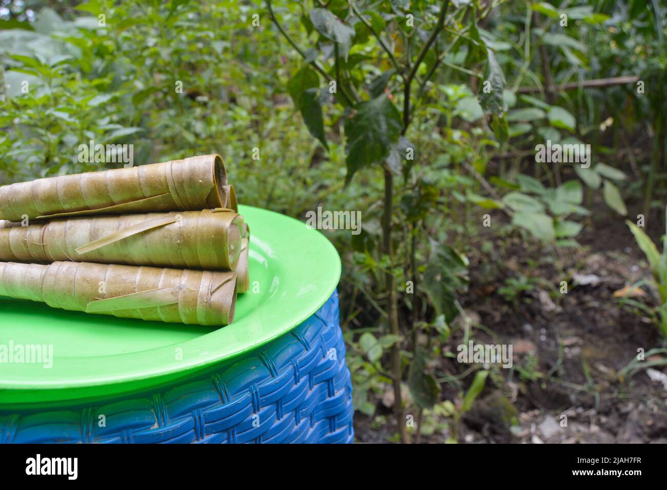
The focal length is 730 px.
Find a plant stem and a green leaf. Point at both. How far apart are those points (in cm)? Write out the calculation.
Plant stem: pixel (392, 304), depth ≈ 92.3 cm
Green leaf: pixel (371, 133), depth ≈ 77.5 cm
Difference in the image plane ≈ 19.6 cm
Depth difference = 92.3 - 77.5 = 14.8 cm
Distance = √(difference in the image plane² + depth difference²) = √(19.6² + 14.8²) = 24.6 cm
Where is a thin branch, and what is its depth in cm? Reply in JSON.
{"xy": [583, 84], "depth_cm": 136.7}
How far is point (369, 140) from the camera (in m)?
0.775
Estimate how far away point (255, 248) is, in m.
0.763
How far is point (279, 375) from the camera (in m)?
0.611
